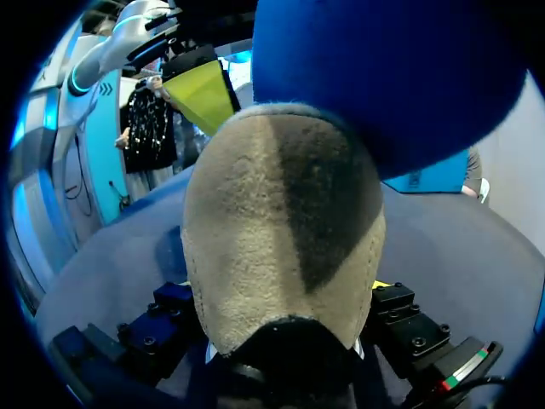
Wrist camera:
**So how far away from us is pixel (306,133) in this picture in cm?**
Around 5.0 centimeters.

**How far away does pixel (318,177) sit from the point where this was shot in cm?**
5.0 centimeters from the camera.

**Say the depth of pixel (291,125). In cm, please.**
It's about 5.0 centimeters away.

